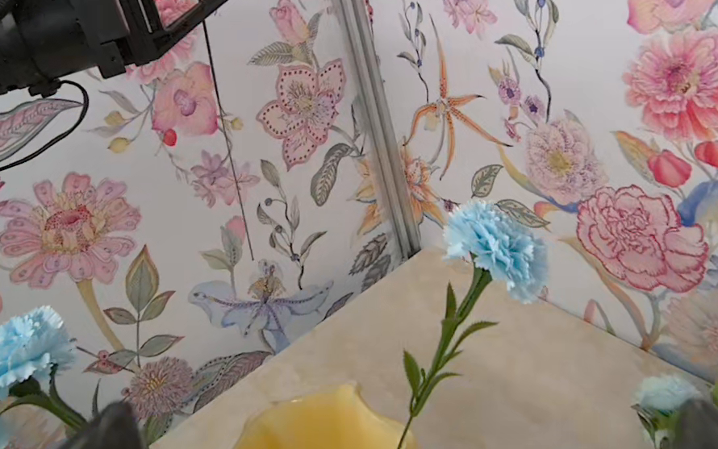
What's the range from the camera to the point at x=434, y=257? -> About 38.0 inches
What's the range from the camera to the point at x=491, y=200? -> About 30.9 inches
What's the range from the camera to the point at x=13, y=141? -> About 26.1 inches
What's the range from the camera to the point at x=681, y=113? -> About 19.3 inches
